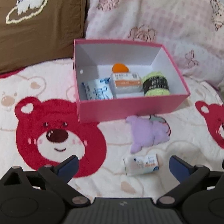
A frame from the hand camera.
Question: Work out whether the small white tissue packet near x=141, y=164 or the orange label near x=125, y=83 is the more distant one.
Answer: The orange label, by depth.

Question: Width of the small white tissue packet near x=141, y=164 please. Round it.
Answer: I'd put it at 0.05 m.

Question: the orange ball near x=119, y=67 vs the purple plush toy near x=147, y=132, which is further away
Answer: It would be the orange ball.

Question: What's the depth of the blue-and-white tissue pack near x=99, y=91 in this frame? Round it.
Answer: Somewhere near 0.39 m.

